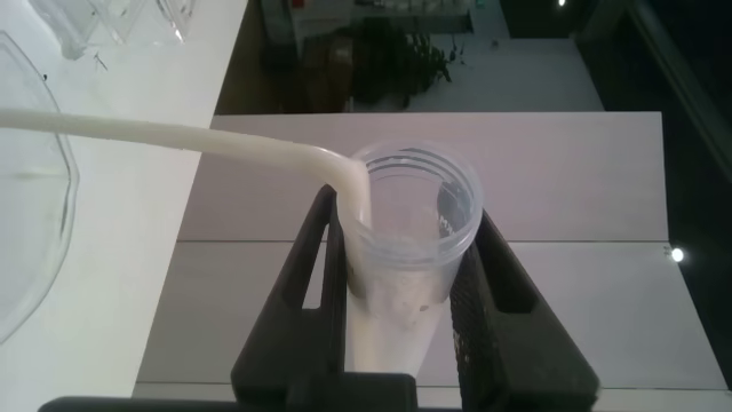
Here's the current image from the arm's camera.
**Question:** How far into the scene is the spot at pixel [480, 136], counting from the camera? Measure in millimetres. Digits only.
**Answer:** 1186

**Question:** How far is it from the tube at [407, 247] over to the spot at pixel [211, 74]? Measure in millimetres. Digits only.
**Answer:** 399

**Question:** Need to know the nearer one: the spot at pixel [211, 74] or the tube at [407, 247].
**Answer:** tube at [407, 247]

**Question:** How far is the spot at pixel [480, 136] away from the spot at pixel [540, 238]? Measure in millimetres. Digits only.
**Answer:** 366

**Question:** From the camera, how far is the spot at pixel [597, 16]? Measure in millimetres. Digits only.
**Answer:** 3669

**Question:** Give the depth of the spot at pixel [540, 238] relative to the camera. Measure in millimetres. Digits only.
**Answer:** 1131

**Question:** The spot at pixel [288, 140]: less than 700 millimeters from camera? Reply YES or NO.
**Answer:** NO

